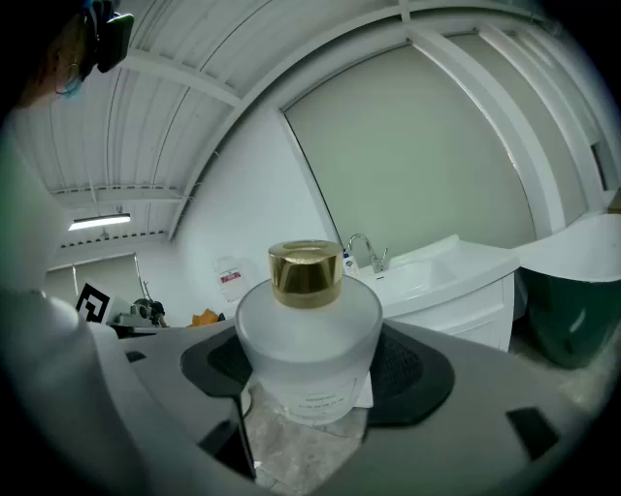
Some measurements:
### What's the distance to the point at <391, 193> from the camera position? A rough figure will do.
93 centimetres.

### From where this photo was taken, how far away is the counter seen at <441, 264>? A rough figure will do.
57 centimetres.

### Of the point at <271, 130> and the point at <436, 172>, which lies nearer to the camera?
The point at <436, 172>.

### How far is the point at <310, 127> from where the picture was taken? A rough figure will do.
117 centimetres.

